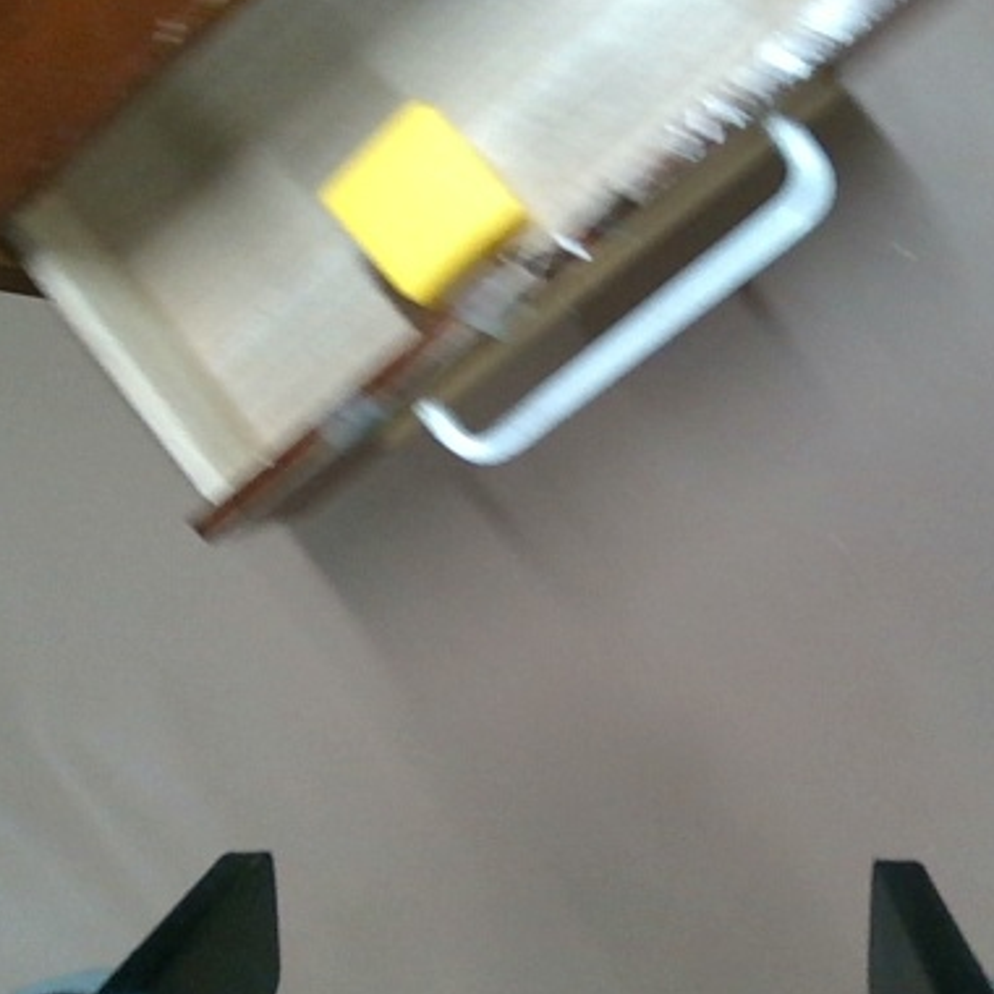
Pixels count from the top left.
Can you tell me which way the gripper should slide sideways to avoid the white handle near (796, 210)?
left

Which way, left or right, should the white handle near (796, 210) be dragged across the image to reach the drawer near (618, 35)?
left

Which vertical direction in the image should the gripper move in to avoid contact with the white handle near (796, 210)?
down

